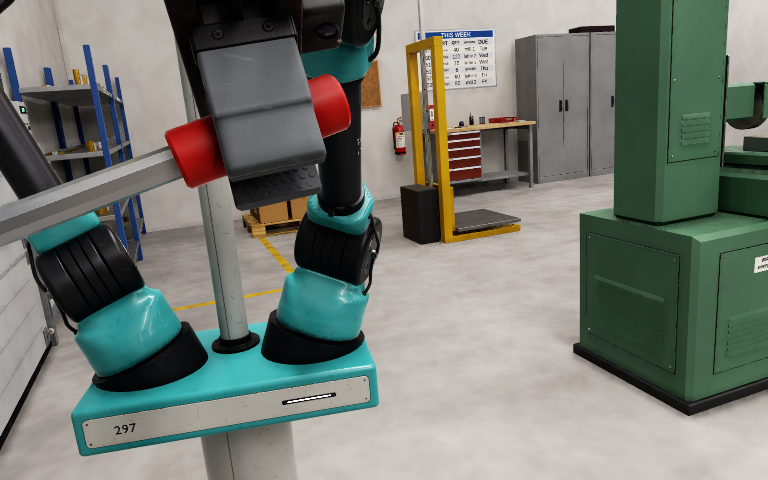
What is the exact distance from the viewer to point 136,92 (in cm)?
649.3

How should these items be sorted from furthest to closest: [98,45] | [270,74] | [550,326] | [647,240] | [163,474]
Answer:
[98,45], [550,326], [647,240], [163,474], [270,74]

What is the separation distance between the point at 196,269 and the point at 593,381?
3548mm

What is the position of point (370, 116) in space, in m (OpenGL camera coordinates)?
(-0.180, 1.643, -7.543)

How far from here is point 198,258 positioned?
531.9 centimetres

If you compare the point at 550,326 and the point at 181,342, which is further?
the point at 550,326

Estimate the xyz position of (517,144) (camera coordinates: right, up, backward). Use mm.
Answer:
(1987, 1421, -8437)

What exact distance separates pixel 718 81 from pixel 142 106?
604.5 centimetres

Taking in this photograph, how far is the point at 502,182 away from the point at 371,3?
8.044 meters

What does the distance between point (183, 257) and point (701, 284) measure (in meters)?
4.535

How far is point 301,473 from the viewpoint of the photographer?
2.014 meters

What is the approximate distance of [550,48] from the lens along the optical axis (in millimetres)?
7764

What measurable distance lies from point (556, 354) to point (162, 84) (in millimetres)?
5630

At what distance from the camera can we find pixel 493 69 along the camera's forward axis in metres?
8.050

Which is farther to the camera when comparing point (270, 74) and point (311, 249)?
point (311, 249)

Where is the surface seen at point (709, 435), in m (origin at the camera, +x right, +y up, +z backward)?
(1.172, -0.704, -2.041)

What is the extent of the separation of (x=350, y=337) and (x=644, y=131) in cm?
170.4

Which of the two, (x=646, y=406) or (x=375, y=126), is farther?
(x=375, y=126)

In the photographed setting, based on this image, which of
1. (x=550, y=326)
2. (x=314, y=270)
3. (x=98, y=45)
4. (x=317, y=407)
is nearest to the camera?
(x=317, y=407)

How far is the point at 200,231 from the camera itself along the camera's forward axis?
6.625m

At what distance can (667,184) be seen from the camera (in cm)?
217.6

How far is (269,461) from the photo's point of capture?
3.368 ft

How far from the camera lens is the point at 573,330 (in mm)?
3034
